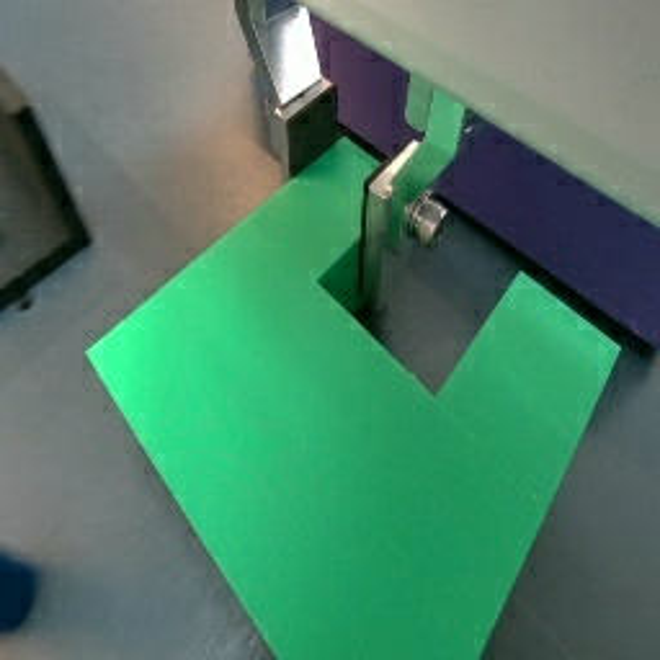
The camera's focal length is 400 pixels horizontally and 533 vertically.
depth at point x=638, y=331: 15 cm
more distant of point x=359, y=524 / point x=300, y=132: point x=300, y=132
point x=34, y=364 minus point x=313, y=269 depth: 3 cm
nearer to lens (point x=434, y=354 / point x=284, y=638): point x=284, y=638
